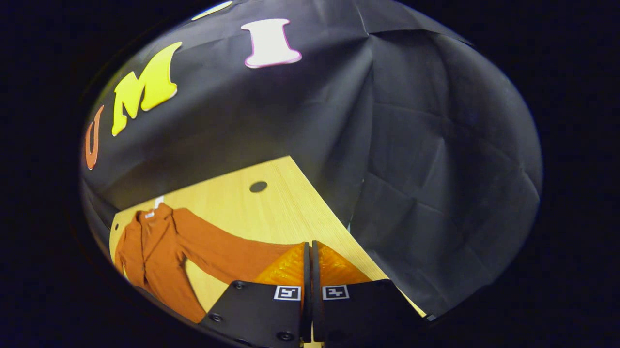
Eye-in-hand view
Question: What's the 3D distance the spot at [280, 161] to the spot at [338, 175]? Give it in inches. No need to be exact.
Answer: 12 in

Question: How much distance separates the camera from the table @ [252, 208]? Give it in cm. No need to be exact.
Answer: 35 cm

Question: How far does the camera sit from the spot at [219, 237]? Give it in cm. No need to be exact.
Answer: 27 cm

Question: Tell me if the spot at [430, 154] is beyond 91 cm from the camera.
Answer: No

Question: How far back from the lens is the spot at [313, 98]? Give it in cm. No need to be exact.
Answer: 48 cm

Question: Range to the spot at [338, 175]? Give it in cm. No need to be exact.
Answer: 72 cm

